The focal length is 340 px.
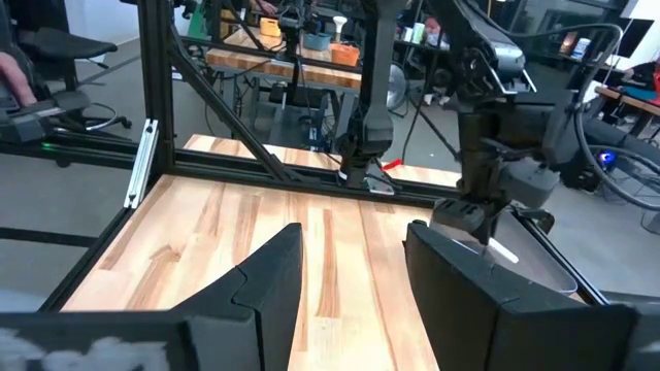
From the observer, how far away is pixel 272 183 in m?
0.646

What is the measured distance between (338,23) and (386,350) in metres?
1.911

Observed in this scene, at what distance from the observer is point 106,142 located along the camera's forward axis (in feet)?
2.073

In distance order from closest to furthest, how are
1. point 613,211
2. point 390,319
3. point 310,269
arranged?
point 390,319
point 310,269
point 613,211

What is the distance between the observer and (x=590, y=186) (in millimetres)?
3163

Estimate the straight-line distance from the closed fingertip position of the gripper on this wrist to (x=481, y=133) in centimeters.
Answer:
35.6

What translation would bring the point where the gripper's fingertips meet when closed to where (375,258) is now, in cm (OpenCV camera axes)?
(6.4, 9.7, 42.3)

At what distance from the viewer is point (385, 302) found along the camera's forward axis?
458 mm

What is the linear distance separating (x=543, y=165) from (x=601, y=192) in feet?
11.916

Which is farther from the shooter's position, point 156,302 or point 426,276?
point 156,302

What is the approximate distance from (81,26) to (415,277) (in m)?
3.886

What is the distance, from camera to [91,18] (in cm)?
303.7

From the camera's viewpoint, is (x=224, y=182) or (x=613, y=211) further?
(x=613, y=211)

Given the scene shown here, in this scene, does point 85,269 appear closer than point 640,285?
Yes

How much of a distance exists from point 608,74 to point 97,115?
4651mm

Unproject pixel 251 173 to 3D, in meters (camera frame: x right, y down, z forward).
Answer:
(-0.149, -0.022, 0.653)

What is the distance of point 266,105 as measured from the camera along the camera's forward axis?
247.2cm

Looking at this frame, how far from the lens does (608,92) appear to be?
3.265 m

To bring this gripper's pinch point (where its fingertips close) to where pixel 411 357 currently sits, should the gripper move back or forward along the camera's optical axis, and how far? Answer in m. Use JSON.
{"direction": "forward", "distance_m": 0.285}

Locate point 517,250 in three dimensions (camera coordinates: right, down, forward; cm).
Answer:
(33.5, 11.8, 59.5)

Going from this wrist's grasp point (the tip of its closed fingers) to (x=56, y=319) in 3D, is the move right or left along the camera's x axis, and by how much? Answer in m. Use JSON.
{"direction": "left", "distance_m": 0.039}

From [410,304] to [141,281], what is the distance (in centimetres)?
35.0

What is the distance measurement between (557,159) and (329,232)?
1.112 feet

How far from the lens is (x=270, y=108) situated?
8.101 ft

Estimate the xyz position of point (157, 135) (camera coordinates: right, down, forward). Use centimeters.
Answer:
(-29.0, -8.4, 56.9)

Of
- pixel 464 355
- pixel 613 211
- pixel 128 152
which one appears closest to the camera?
pixel 464 355

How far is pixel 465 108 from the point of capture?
413mm
